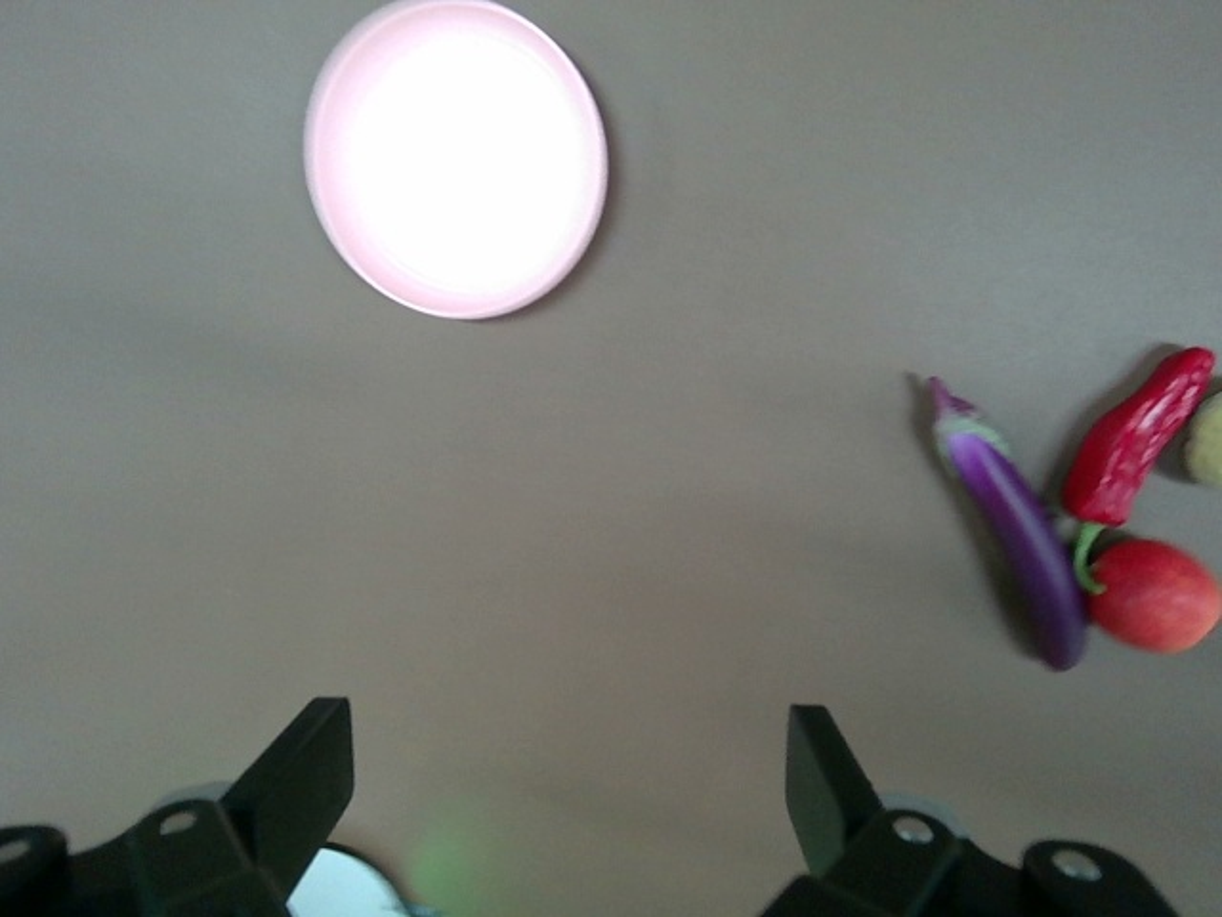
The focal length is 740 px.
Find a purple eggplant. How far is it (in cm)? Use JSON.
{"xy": [974, 449], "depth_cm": 49.9}
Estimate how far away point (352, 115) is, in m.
0.49
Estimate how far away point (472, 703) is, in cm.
61.9
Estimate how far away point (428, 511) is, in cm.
57.6
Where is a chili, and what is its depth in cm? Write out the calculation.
Pixel: (1117, 453)
Endpoints: (1081, 518), (1187, 348)
Size in pixels = sqrt((1187 - 1081)**2 + (518 - 348)**2) = 200 px
Actual size ~ 13.1 cm
Depth = focal length * actual size / size in pixels = 740 * 13.1 / 200 = 48.5 cm
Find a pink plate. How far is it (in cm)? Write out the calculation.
Pixel: (455, 144)
Endpoints: (306, 159), (606, 159)
Size in pixels = 606 - 306 = 300 px
Actual size ~ 20.1 cm
Depth = focal length * actual size / size in pixels = 740 * 20.1 / 300 = 49.6 cm
